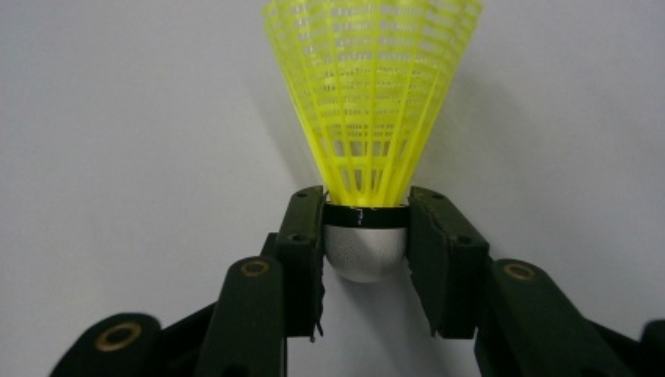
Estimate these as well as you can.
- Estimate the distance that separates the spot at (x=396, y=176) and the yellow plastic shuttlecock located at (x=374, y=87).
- Approx. 21 mm
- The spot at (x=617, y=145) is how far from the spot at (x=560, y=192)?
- Approx. 25 mm
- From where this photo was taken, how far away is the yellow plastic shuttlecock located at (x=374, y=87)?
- Approx. 73 mm
